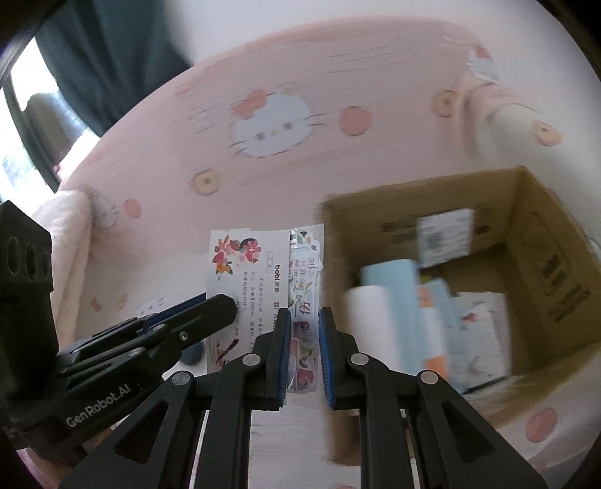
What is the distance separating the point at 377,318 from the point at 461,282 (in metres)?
0.237

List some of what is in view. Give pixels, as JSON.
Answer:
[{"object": "open cardboard box", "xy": [526, 233]}, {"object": "bright window", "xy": [23, 113]}, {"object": "dark curtain", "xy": [113, 56]}]

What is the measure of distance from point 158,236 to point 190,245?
0.109 m

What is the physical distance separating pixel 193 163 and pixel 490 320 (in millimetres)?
643

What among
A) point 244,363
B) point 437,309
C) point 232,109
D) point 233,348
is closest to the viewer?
point 244,363

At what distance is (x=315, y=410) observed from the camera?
0.922ft

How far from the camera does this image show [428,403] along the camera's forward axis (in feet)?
0.168

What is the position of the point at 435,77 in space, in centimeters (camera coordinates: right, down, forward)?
(28.3, -36.8, 31.8)

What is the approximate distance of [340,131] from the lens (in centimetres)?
43.1

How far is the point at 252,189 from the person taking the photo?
0.499 meters

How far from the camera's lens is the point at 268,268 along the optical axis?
5.39 inches

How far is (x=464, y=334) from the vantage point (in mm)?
242

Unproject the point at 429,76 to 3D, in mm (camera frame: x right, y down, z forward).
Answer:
(274, -374, 325)

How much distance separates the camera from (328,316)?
0.357 ft

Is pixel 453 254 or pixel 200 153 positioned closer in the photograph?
pixel 453 254

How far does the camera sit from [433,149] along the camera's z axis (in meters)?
0.426

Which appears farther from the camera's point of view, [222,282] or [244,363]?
[222,282]

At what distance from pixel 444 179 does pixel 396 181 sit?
0.285 meters
